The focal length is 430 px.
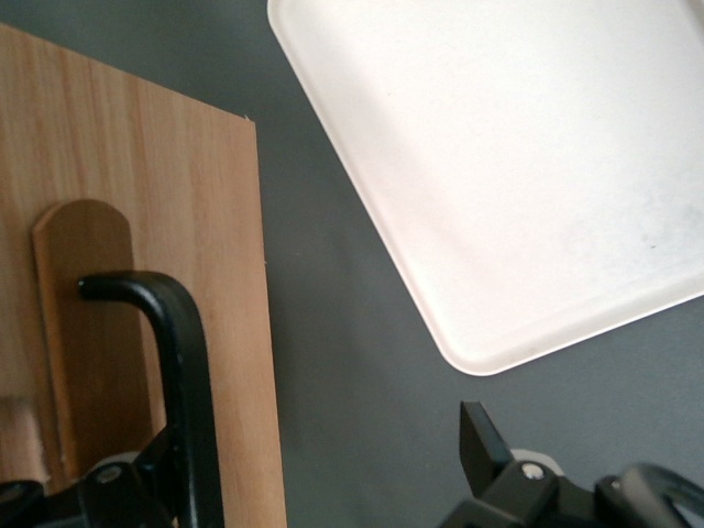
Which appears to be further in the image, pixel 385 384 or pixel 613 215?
pixel 385 384

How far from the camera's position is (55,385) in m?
0.120

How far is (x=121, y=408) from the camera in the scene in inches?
5.37

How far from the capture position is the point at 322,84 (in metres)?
0.371

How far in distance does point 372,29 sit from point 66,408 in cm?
34.6

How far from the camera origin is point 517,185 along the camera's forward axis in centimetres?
33.5

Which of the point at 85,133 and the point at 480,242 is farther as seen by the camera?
the point at 480,242

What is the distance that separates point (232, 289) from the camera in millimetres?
204

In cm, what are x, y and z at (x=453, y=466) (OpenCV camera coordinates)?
(8.9, 18.6, 38.7)

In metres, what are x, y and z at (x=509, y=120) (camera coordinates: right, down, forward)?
(0.119, -0.113, 0.330)

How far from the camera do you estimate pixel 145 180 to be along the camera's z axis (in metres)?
0.160

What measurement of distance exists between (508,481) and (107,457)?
0.118 meters

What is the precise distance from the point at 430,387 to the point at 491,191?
0.590ft

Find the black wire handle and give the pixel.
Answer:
(182,363)

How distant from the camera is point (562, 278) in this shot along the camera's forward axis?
0.335 metres

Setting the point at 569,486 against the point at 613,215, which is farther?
the point at 613,215

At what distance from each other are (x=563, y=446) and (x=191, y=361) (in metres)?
0.347

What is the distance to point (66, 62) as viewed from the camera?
5.34 inches
